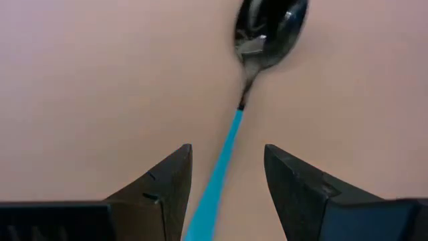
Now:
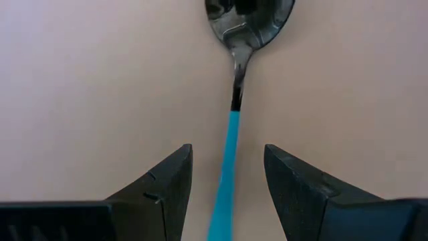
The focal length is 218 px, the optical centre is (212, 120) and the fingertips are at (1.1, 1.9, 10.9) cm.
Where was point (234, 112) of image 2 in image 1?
[238, 111]
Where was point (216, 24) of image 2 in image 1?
[238, 46]
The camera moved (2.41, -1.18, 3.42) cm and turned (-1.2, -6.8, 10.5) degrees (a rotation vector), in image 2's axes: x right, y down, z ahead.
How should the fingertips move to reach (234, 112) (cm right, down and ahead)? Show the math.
In image 1: (238, 111)
Lens distortion: small
Without the rotation = (238, 111) rotated by (1.2, 6.8, -10.5) degrees = (262, 99)
Disparity in x = 262 − 234 = 28 px
Pixels from centre = 262 − 212 = 50 px
Depth = (focal length × move right − pixels from centre × move ahead) / disparity = (218 × 2.41 − 50 × 3.42) / 28 = (525.38 − 171) / 28 = 354.38 / 28 = 12.7 cm
Right of the camera = (x − centre x) × depth / focal length = (234 − 212) × 12.7 / 218 = 1.3 cm
Down from the camera = (y − centre y) × depth / focal length = (112 − 120) × 12.7 / 218 = -0.5 cm
Offset = (right, down, depth) − fingertips = (1.3, -0.5, 12.7) − (1.1, 1.9, 10.9) = (0.2, -2.4, 1.8) cm
Is that point where the fingertips would close? no
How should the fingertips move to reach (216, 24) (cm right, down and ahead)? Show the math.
In image 1: (238, 46)
Lens distortion: small
Without the rotation = (238, 46) rotated by (1.2, 6.8, -10.5) degrees = (250, 34)
Disparity in x = 250 − 216 = 34 px
Pixels from centre = 250 − 212 = 38 px
Depth = (focal length × move right − pixels from centre × move ahead) / disparity = (218 × 2.41 − 38 × 3.42) / 34 = (525.38 − 129.96) / 34 = 395.42 / 34 = 11.6 cm
Right of the camera = (x − centre x) × depth / focal length = (216 − 212) × 11.6 / 218 = 0.2 cm
Down from the camera = (y − centre y) × depth / focal length = (24 − 120) × 11.6 / 218 = -5.1 cm
Offset = (right, down, depth) − fingertips = (0.2, -5.1, 11.6) − (1.1, 1.9, 10.9) = (-0.9, -7.0, 0.7) cm
Is that point where the fingertips would close? no
